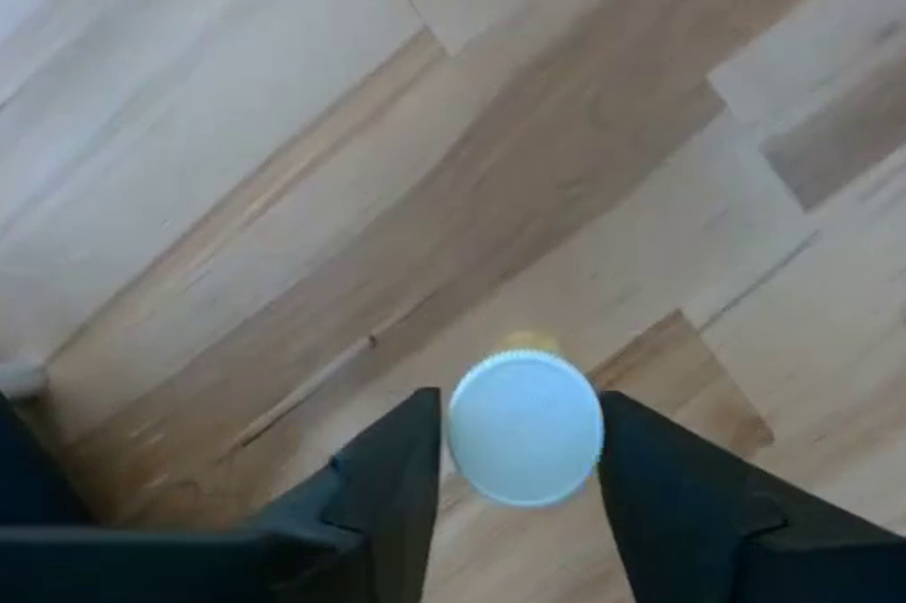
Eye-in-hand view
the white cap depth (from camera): 9.4 cm
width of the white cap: 2.5 cm
